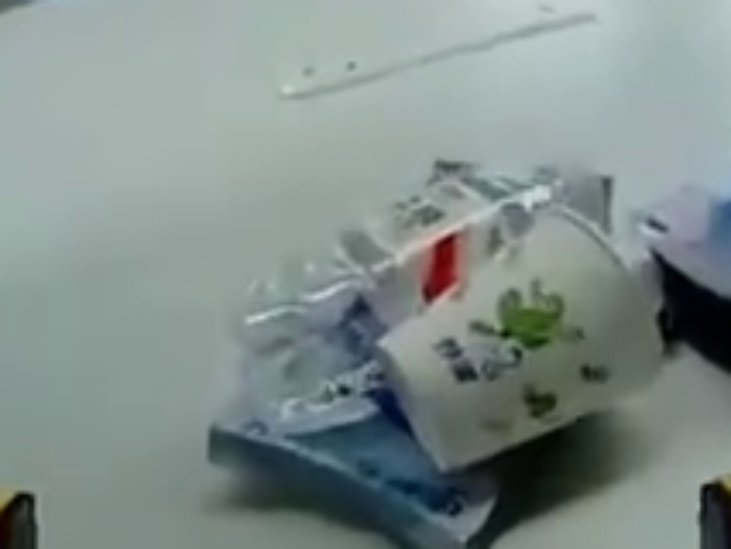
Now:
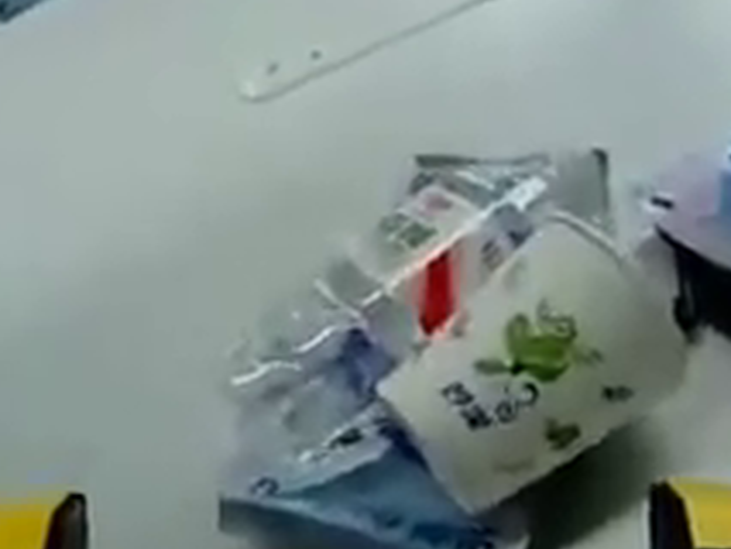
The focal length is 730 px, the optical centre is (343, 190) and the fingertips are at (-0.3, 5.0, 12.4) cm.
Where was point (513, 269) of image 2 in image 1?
[513, 252]
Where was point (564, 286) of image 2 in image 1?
[558, 271]
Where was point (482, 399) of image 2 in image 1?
[471, 355]
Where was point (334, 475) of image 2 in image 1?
[323, 426]
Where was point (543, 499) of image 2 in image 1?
[517, 465]
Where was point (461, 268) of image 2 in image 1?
[467, 248]
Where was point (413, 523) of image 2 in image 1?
[389, 477]
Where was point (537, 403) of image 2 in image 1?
[520, 366]
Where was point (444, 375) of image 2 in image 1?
[440, 332]
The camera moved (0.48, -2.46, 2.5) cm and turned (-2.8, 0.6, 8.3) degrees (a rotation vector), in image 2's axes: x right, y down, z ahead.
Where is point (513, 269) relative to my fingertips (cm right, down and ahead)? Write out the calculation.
Match in image 1: (513, 252)
Lens distortion: small
Without the rotation = (513, 252) rotated by (2.8, -0.6, -8.3) degrees = (509, 192)
Parallax in y = 192 − 269 = -77 px
Pixels from centre = 192 − 190 = 2 px
Depth = (focal length × move down − pixels from centre × move ahead) ÷ parallax = (730 × (-2.46) − 2 × 2.5) ÷ (-77) = (-1795.8 − 5) ÷ (-77) = -1800.8 ÷ (-77) = 23.4 cm
Right of the camera ≈ 5.6 cm
Down from the camera ≈ 2.6 cm
Offset = (right, down, depth) − fingertips = (5.6, 2.6, 23.4) − (-0.3, 5.0, 12.4) = (5.9, -2.4, 11.0) cm
Between the fingers? no
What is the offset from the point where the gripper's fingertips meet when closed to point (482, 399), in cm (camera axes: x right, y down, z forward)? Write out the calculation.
Match in image 1: (471, 355)
Lens distortion: small
Without the rotation = (471, 355) rotated by (2.8, -0.6, -8.3) degrees = (482, 298)
Parallax in y = 298 − 399 = -101 px
Pixels from centre = 298 − 190 = 108 px
Depth = (focal length × move down − pixels from centre × move ahead) ÷ parallax = (730 × (-2.46) − 108 × 2.5) ÷ (-101) = (-1795.8 − 270) ÷ (-101) = -2065.8 ÷ (-101) = 20.5 cm
Right of the camera ≈ 4.1 cm
Down from the camera ≈ 6.1 cm
Offset = (right, down, depth) − fingertips = (4.1, 6.1, 20.5) − (-0.3, 5.0, 12.4) = (4.4, 1.1, 8.1) cm
Between the fingers? no
